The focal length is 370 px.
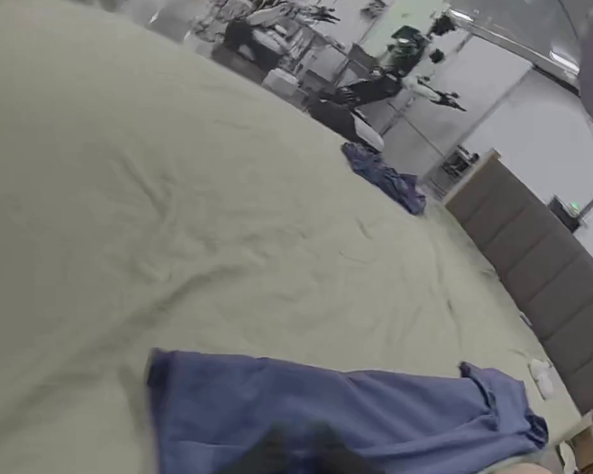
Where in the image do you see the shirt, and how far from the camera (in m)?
[341, 411], 0.290 m

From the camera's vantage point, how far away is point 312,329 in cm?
37.4

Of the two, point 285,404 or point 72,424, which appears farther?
point 285,404

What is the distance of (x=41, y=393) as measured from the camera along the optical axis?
16.3 centimetres

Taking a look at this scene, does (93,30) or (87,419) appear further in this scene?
(93,30)

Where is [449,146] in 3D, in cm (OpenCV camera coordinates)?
(138.8, -85.3, 310.9)

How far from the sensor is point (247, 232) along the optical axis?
432 millimetres

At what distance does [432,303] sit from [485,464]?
0.373 meters

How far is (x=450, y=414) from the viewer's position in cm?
35.8

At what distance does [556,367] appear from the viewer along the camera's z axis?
1032mm

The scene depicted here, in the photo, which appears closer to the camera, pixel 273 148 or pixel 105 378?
pixel 105 378

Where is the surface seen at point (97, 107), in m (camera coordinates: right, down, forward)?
(-0.262, -0.176, 0.422)

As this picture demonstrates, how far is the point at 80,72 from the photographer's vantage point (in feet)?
1.504

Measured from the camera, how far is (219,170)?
0.503 m

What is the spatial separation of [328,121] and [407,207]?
1.919 metres

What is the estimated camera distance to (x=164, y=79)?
2.086ft

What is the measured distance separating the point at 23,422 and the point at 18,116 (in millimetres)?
322

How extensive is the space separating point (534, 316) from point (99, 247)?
1414 mm
